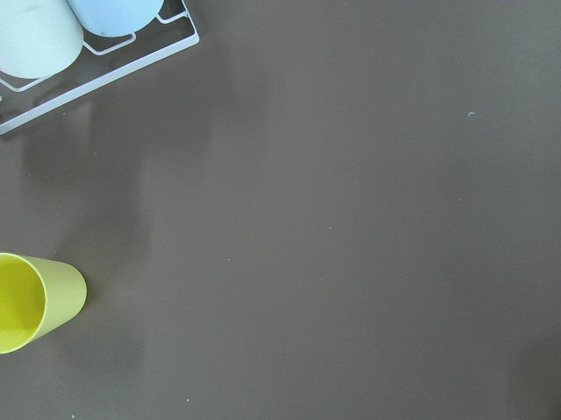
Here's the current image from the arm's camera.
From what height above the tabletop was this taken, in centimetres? ~39.2 centimetres.
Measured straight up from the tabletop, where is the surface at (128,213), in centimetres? ~0.0 centimetres.
